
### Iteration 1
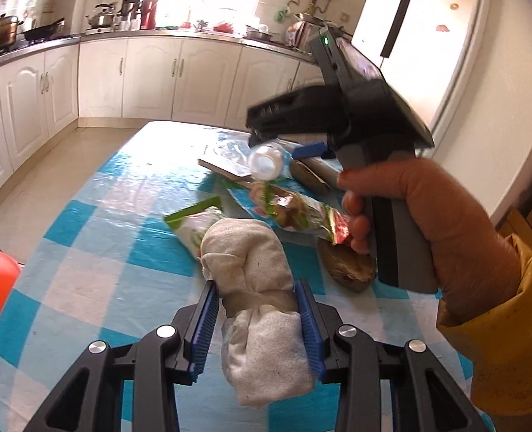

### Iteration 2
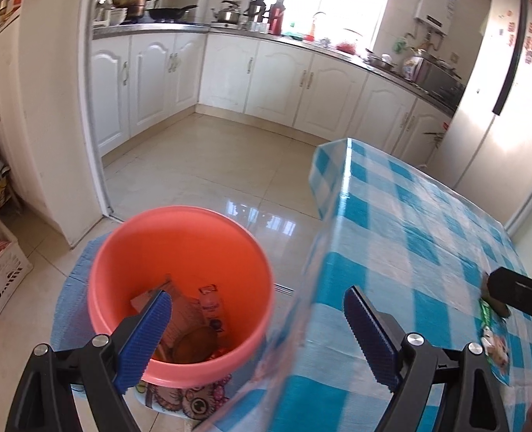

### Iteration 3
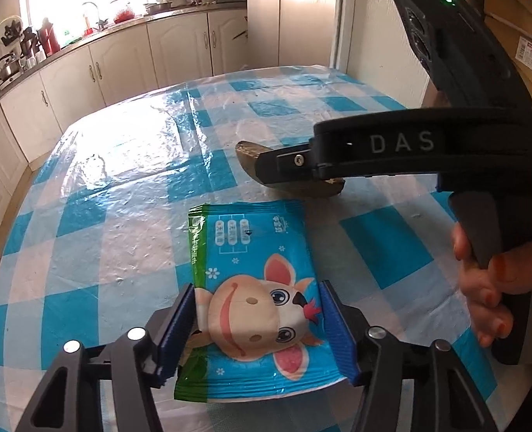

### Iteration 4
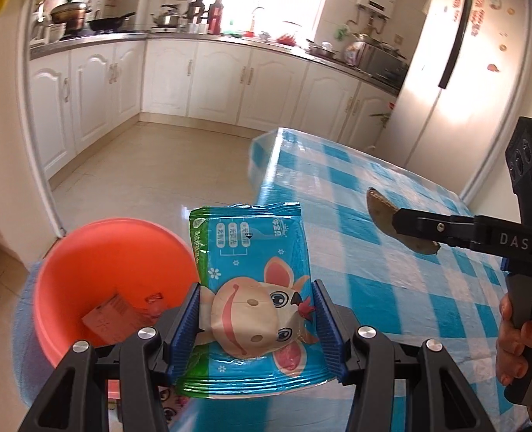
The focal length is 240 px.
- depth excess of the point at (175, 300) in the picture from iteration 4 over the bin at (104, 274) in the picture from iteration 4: 5.0 cm
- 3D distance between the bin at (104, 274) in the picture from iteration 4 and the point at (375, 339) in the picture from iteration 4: 37.1 cm
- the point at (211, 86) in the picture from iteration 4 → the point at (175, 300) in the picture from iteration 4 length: 166.8 cm
